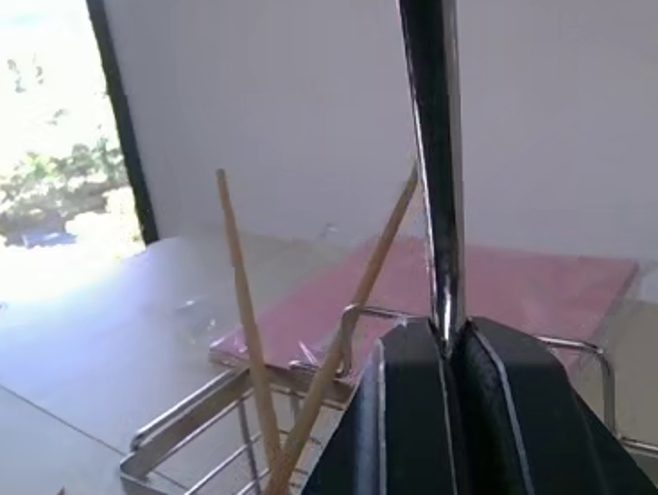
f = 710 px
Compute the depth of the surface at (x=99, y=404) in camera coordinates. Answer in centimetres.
Roughly 57.5 cm

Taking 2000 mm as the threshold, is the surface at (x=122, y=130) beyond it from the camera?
No

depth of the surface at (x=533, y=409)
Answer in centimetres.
Roughly 6.8 cm

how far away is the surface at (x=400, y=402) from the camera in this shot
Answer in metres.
Roughly 0.071 m

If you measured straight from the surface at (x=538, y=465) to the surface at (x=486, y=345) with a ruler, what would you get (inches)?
Roughly 0.8 in

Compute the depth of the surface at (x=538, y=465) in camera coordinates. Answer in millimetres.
Roughly 62 mm

